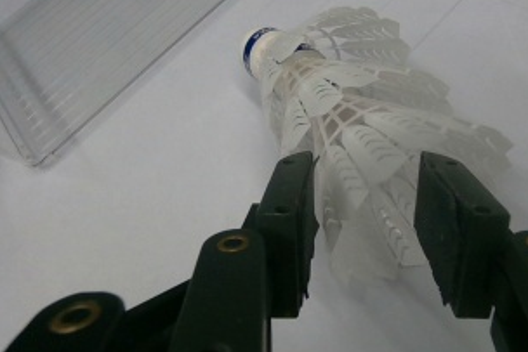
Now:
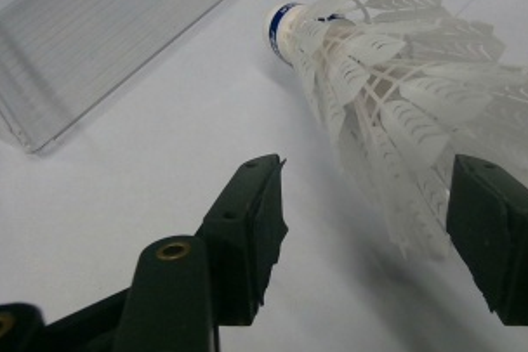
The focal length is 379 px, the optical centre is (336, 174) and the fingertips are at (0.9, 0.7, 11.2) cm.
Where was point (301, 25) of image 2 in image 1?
[270, 53]
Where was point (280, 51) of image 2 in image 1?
[254, 74]
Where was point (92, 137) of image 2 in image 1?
[87, 152]
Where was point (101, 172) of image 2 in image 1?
[95, 186]
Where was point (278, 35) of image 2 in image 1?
[251, 60]
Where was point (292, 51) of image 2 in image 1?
[263, 76]
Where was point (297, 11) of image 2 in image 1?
[268, 38]
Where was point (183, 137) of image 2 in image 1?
[168, 154]
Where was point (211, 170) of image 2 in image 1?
[192, 187]
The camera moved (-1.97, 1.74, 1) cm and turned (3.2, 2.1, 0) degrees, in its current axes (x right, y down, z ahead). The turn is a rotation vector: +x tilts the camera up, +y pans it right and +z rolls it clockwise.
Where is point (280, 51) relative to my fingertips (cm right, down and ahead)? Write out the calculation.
Match in image 1: (254, 74)
Lens distortion: small
Corrected for the turn = (254, 74) rotated by (-3.2, -2.1, 0) degrees = (241, 96)
Shift in y = 96 − 51 = 45 px
Pixels from centre = 96 − 174 = -78 px
Depth = (focal length × move down − pixels from centre × move ahead) ÷ shift = (379 × 1.74 − (-78) × 1) ÷ 45 = (659.46 − (-78)) ÷ 45 = 737.46 ÷ 45 = 16.4 cm
Right of the camera = (x − centre x) × depth ÷ focal length = (280 − 336) × 16.4 ÷ 379 = -2.4 cm
Down from the camera = (y − centre y) × depth ÷ focal length = (51 − 174) × 16.4 ÷ 379 = -5.3 cm
Offset = (right, down, depth) − fingertips = (-2.4, -5.3, 16.4) − (0.9, 0.7, 11.2) = (-3.3, -6.0, 5.2) cm
Is that point where the fingertips would close? no
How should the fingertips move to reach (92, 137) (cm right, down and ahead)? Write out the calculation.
Match in image 1: (87, 152)
Lens distortion: small
Corrected for the turn = (87, 152) rotated by (-3.2, -2.1, 0) degrees = (67, 173)
Shift in y = 173 − 137 = 36 px
Pixels from centre = 173 − 174 = -1 px
Depth = (focal length × move down − pixels from centre × move ahead) ÷ shift = (379 × 1.74 − (-1) × 1) ÷ 36 = (659.46 − (-1)) ÷ 36 = 660.46 ÷ 36 = 18.3 cm
Right of the camera = (x − centre x) × depth ÷ focal length = (92 − 336) × 18.3 ÷ 379 = -11.8 cm
Down from the camera = (y − centre y) × depth ÷ focal length = (137 − 174) × 18.3 ÷ 379 = -1.8 cm
Offset = (right, down, depth) − fingertips = (-11.8, -1.8, 18.3) − (0.9, 0.7, 11.2) = (-12.7, -2.5, 7.1) cm
Is that point where the fingertips would close? no
